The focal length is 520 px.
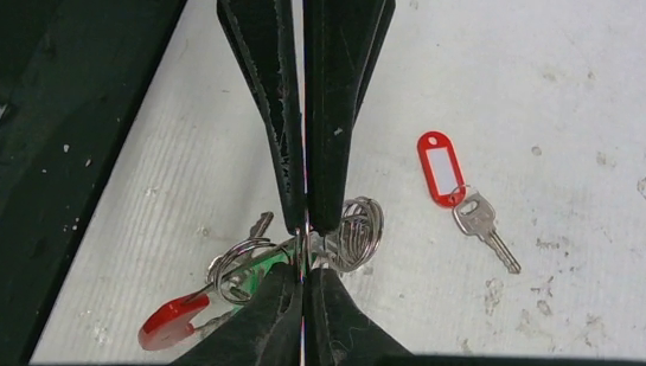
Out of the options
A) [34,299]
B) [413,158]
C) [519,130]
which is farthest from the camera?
[519,130]

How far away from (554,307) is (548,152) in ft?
0.328

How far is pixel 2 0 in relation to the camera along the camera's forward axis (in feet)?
0.992

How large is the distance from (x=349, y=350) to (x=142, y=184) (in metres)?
0.226

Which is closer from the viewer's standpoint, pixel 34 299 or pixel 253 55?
pixel 253 55

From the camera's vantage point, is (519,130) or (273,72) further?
(519,130)

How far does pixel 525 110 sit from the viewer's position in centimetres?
34.4

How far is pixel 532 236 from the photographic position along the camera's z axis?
0.313 metres

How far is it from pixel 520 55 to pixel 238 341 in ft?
1.083

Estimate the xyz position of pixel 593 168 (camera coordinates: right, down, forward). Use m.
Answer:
(0.176, -0.009, 0.338)

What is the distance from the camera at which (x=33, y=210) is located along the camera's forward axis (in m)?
0.267

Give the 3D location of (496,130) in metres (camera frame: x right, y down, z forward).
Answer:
(0.111, -0.033, 0.334)

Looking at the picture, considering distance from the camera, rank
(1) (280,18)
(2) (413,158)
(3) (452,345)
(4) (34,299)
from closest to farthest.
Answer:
(1) (280,18)
(4) (34,299)
(3) (452,345)
(2) (413,158)

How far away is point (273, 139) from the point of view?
12.5 cm

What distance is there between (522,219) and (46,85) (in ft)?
0.950

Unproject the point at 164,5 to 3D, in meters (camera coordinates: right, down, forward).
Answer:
(-0.098, -0.109, 0.321)

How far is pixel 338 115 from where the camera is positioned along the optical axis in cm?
12.2

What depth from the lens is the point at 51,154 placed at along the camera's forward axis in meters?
0.278

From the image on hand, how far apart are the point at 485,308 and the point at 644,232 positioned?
0.407 ft

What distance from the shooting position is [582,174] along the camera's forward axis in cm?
33.5

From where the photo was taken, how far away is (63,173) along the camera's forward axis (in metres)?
0.276

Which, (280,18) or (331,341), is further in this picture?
(280,18)

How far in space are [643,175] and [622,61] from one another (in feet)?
0.286
